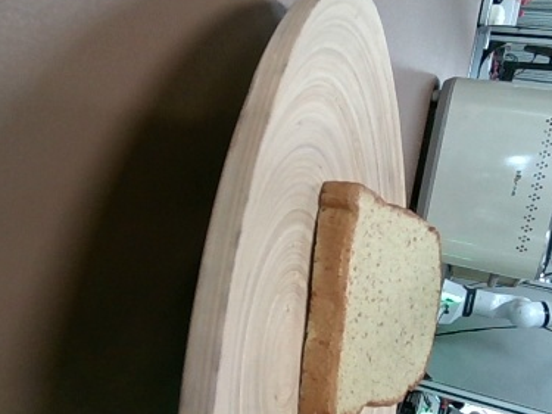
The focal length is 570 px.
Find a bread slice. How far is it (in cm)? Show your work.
Pixel: (379, 262)
Edges: (363, 407), (384, 202)
Size in pixels = sqrt((384 - 363)^2 + (407 - 202)^2) = 206 px
Actual size: about 9.1 cm
Depth = focal length * actual size / size in pixels = 570 * 9.1 / 206 = 25.2 cm
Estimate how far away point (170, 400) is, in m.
0.202
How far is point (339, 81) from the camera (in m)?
0.218
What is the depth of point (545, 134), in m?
0.678
